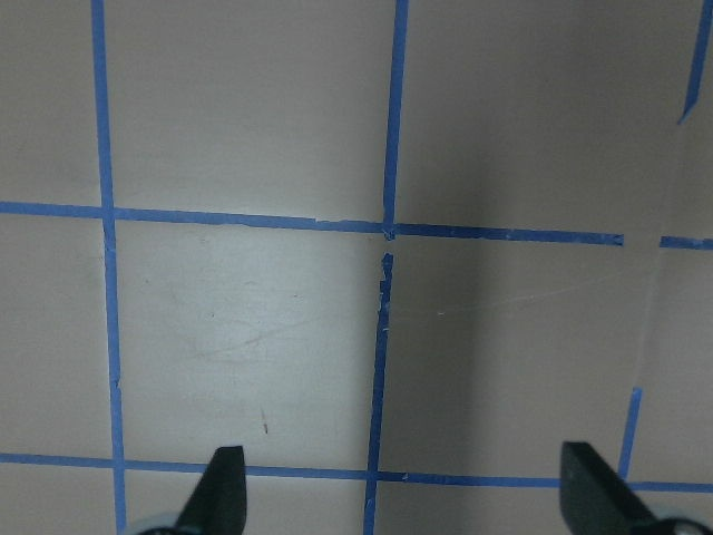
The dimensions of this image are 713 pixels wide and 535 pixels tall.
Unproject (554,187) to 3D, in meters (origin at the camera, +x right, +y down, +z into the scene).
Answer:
(0.165, -0.069, 0.438)

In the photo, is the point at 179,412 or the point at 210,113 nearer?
the point at 210,113

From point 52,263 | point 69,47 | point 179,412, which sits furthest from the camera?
point 179,412

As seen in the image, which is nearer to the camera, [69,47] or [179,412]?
[69,47]

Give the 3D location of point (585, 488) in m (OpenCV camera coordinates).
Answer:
(0.056, 0.054, 0.128)

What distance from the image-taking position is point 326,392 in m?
0.48

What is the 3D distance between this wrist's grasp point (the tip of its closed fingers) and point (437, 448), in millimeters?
353

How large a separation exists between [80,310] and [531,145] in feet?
1.36

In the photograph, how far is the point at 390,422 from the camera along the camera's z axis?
48.3cm

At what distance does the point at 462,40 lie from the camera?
0.41 m

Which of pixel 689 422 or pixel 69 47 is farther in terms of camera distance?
pixel 689 422

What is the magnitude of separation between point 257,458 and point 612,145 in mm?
422

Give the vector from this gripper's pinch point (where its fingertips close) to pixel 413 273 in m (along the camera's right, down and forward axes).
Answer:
(0.035, -0.054, 0.293)

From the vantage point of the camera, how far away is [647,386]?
0.48m

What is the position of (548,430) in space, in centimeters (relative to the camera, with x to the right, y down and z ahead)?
(17.8, 15.2, 48.7)

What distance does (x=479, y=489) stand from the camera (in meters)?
0.50

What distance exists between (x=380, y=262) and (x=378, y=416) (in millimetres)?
146

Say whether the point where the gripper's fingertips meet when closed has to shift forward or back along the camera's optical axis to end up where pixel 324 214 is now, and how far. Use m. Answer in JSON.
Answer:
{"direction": "forward", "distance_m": 0.282}

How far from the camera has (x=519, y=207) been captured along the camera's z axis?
442 millimetres

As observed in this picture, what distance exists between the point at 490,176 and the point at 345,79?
144 millimetres

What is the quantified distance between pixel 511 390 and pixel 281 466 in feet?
0.75

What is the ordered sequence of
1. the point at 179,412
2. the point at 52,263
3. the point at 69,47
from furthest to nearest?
the point at 179,412, the point at 52,263, the point at 69,47

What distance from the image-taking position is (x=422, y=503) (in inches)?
19.75

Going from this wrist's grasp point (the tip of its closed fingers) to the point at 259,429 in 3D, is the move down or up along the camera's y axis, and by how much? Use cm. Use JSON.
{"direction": "down", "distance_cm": 9.2}

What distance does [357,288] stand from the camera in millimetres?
456

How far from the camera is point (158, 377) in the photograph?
1.548ft

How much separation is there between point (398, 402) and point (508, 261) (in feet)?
0.54
